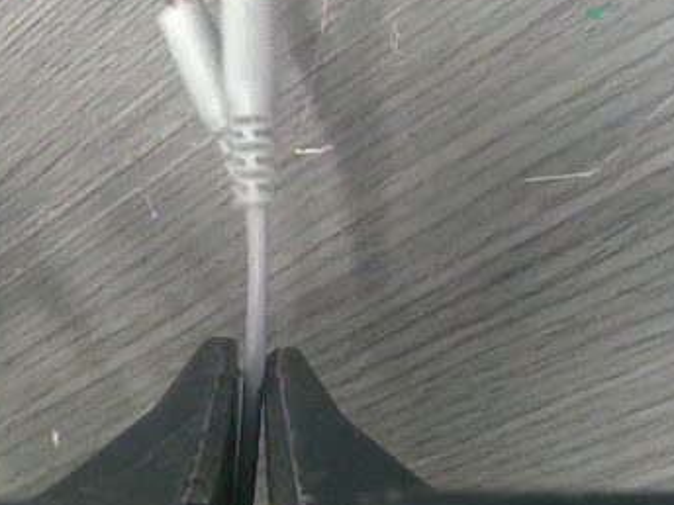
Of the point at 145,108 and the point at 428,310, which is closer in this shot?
the point at 428,310

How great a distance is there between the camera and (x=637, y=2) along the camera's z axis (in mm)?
143

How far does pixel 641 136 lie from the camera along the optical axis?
0.473 feet

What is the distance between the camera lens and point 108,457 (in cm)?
9.2

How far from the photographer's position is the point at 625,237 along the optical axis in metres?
0.146

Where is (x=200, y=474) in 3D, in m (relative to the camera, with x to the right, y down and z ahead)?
(-0.015, 0.024, 0.090)

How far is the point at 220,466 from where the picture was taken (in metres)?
0.098

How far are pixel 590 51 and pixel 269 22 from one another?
5.6 cm

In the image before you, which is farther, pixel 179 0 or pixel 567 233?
pixel 179 0

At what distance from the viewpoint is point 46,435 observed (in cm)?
20.0

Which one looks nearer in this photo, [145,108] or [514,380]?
[514,380]

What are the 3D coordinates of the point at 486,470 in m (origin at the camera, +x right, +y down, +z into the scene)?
(0.027, 0.040, 0.158)

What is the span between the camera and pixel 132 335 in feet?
0.617

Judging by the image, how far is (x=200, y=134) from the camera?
17.8cm

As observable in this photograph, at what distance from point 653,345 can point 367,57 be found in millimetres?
72

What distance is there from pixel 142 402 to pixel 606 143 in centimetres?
11.1

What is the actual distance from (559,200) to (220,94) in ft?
0.204

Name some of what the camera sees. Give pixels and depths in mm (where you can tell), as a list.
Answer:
- cable [251,263]
- plugs [243,26]: 151 mm
